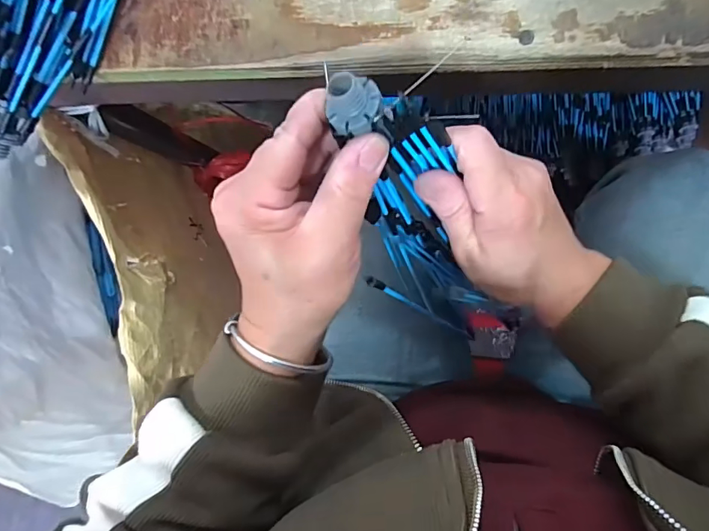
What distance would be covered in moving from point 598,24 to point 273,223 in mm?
205

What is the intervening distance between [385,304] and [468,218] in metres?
0.188

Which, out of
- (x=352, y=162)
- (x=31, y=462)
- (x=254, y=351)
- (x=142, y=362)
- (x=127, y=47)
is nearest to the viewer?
(x=352, y=162)

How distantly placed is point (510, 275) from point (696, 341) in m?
0.096

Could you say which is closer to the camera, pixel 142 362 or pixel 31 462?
pixel 142 362

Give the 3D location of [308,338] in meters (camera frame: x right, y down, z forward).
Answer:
(-0.022, 0.036, 0.230)

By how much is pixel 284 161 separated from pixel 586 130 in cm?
64.0

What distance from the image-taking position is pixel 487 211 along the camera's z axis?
210 mm

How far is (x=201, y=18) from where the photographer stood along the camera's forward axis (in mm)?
295

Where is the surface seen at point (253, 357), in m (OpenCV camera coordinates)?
(-0.049, 0.046, 0.236)

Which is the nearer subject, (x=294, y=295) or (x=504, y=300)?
(x=294, y=295)

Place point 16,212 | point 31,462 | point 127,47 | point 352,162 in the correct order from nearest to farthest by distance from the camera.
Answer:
1. point 352,162
2. point 127,47
3. point 31,462
4. point 16,212

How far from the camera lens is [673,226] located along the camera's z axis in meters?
0.336

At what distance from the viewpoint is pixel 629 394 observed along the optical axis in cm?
21.8

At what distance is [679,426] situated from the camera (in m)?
0.212

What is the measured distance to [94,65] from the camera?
1.011ft

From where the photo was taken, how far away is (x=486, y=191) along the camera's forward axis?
0.679ft

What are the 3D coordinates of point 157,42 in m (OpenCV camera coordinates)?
(-0.122, -0.140, 0.301)

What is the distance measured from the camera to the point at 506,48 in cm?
25.1

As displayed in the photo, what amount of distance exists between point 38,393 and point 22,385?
18mm

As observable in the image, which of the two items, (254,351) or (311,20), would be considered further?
(311,20)

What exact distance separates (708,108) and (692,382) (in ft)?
2.142

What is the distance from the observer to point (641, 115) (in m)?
0.658
